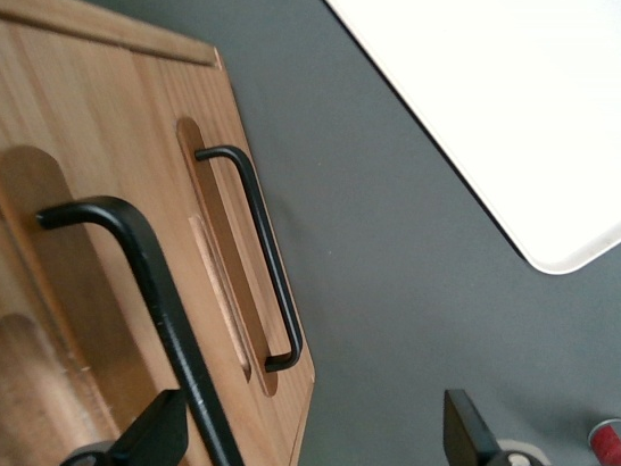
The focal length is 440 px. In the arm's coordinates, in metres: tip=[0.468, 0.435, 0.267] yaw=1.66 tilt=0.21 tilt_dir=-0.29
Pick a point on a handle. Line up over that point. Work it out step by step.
Handle: pixel (280, 362)
Going straight down, the gripper lands at: (351, 209)
Error right in the image ≈ -0.047 m
Error up in the image ≈ -0.084 m
Image right, in the arm's axes = (cos(yaw), sin(yaw)) = (cos(1.66), sin(1.66)) = (-0.089, 0.996)
Image up, in the arm's axes = (-sin(yaw), cos(yaw)) = (-0.996, -0.089)
Move = error right × image right + error up × image up = -0.047 × (-0.089, 0.996) + (-0.084) × (-0.996, -0.089) = (0.088, -0.039) m
New position = tip + move = (0.468, 0.435) + (0.088, -0.039) = (0.556, 0.396) m
Length of the move = √(0.088² + (-0.039)²) = 0.096 m
Lined up before moving (within 0.02 m)? 0.096 ≥ 0.02, so no
